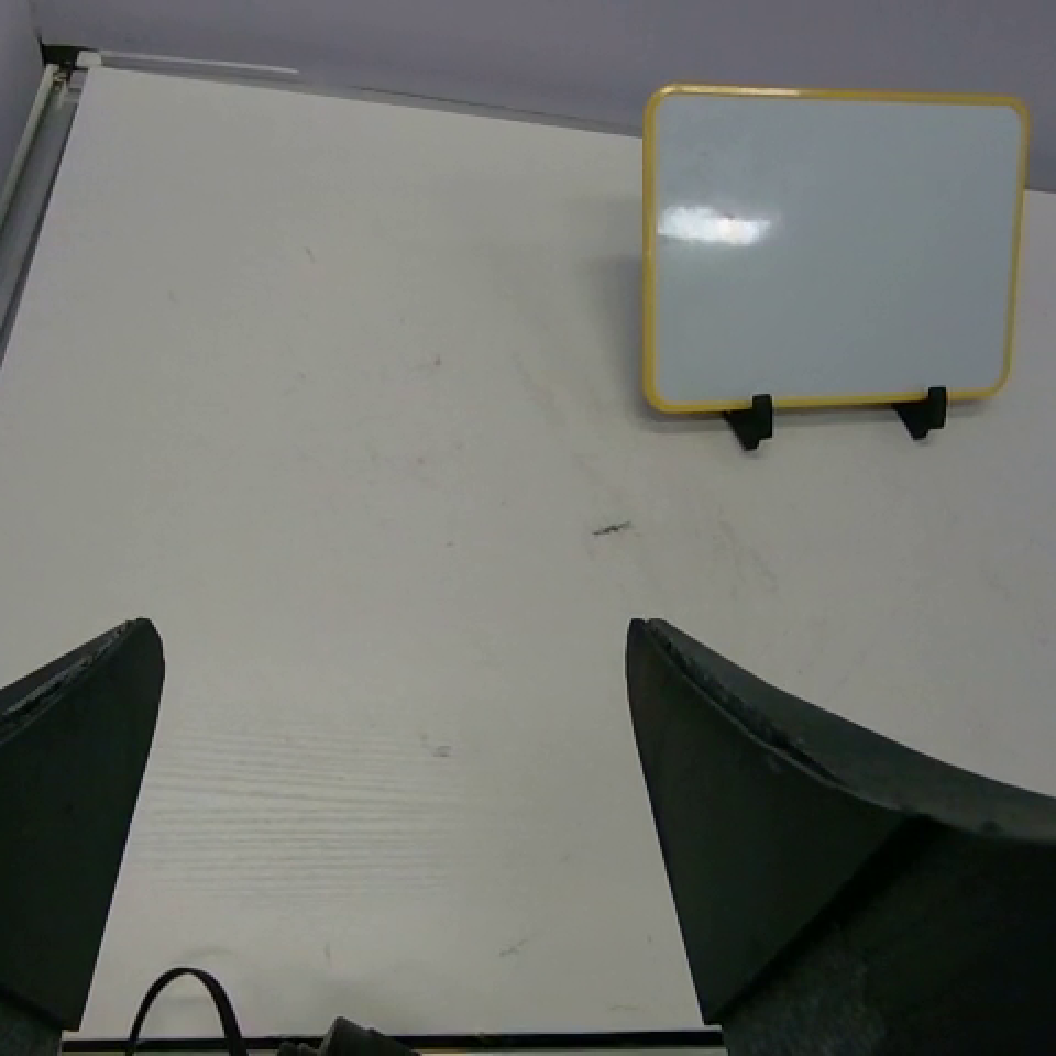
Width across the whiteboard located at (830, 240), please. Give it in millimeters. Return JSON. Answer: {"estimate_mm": 207}
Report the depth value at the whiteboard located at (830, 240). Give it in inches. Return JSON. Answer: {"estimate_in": 23.3}
